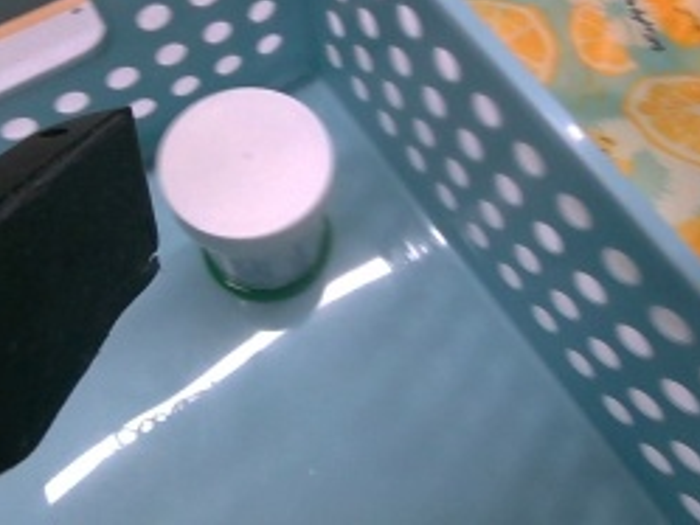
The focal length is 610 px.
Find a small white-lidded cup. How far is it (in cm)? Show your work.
Pixel: (245, 189)
Opposite edges: (192, 232), (327, 131)
Span in the image = √((327 - 192)² + (232 - 131)²) = 169 px
True span ≈ 3.9 cm
Distance = focal length × true span / span in the image = 610 × 3.9 / 169 = 14.1 cm
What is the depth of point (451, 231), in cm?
19.0
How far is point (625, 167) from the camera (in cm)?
20.5
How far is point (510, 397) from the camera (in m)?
0.180
